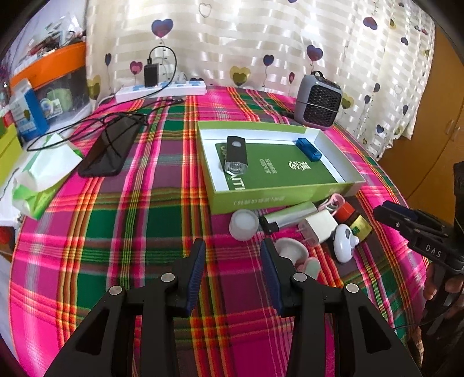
In a copy of this image mirrored top-to-bottom, is the black phone to the left or right of the white round cap at 244,225?
Left
Would the left-right distance between the black phone and the white charger plug start shrinking if the black phone rolled toward the right of the picture?
Yes
If the image is turned a quarter turn clockwise, does the white charger plug end up lower or higher than the white round cap at 244,225?
Lower
Suppose the lens is sharp at the distance of the power strip. Is the white charger plug blurry from being in front of the focus or behind the focus?
In front of the focus
If the grey fan heater were pushed sideways toward the image's nearest edge, would it go left or right?
Right
